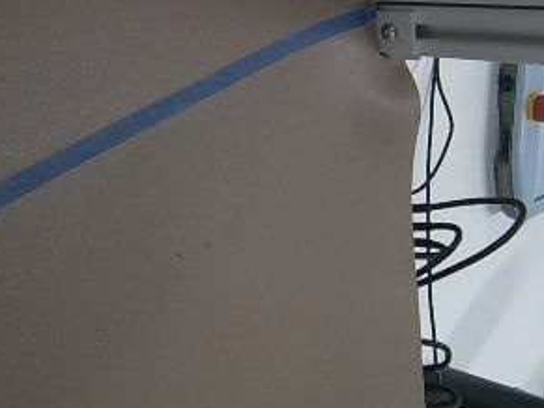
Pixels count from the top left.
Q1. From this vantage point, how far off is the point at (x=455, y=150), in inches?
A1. roughly 34.2in

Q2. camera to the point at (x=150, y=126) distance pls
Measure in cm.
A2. roughly 39.4cm

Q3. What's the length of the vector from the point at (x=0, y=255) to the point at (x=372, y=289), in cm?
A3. roughly 29.8cm

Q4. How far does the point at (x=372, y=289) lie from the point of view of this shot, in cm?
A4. roughly 58.0cm

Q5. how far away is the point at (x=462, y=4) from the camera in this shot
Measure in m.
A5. roughly 0.486m

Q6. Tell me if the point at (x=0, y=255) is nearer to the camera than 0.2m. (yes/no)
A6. no

